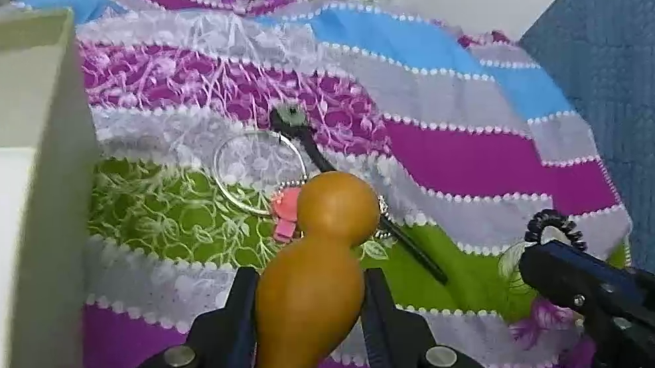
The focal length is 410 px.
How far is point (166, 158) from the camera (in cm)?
24.8
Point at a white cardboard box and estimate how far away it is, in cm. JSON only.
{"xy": [54, 137], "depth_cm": 13.5}
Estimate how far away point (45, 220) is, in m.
0.125
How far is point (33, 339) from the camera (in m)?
0.101
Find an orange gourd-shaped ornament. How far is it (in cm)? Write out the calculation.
Position in the image: (316, 279)
Edge pixels: (256, 294), (357, 319)
Size in the image = √((357 − 256)² + (319 − 294)²) = 104 px
Physical size ≈ 2.8 cm
Distance = focal length × physical size / size in the image = 410 × 2.8 / 104 = 11.0 cm
